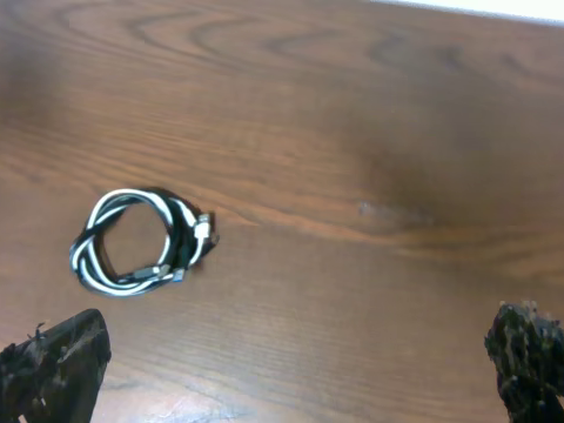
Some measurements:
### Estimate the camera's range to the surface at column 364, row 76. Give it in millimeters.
476 mm

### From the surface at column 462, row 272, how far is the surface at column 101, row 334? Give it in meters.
0.377 m

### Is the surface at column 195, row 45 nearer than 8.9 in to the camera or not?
No

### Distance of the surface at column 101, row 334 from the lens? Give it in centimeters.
9.3 cm

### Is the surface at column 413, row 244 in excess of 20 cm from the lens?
Yes

